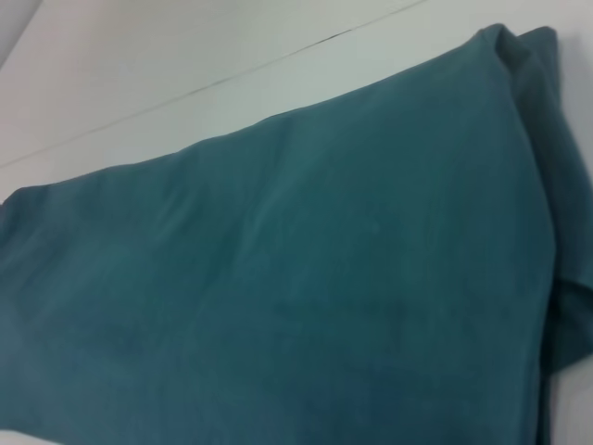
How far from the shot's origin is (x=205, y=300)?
33.5cm

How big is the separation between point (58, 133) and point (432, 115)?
1.562 ft

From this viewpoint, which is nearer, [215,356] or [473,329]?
[473,329]

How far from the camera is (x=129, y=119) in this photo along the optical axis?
1.797 feet

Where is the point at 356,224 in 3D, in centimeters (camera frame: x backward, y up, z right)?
(-29.8, 0.0, 2.9)

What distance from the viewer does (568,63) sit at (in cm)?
28.3

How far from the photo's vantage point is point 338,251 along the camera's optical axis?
0.967ft

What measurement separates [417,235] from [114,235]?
0.264 meters

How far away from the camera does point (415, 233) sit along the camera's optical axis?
27.2 cm

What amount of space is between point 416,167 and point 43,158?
477 millimetres

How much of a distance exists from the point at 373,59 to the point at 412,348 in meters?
0.212

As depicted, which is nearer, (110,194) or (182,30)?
(110,194)

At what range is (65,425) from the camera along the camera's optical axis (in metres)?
0.347

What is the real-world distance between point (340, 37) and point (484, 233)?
224mm

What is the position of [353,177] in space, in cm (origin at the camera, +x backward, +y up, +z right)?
(-31.7, 2.7, 2.9)

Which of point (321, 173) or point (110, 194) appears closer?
point (321, 173)

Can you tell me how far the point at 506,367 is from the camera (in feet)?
0.712

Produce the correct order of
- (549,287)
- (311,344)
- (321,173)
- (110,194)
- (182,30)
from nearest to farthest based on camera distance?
(549,287) < (311,344) < (321,173) < (110,194) < (182,30)

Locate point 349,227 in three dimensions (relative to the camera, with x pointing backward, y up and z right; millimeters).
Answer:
(-300, -1, 26)

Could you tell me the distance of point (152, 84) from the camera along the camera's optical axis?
1.839 ft

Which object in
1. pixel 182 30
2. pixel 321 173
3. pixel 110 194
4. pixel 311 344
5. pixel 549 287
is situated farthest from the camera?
pixel 182 30

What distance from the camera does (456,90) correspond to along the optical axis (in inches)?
12.03

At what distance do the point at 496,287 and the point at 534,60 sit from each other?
0.391 feet
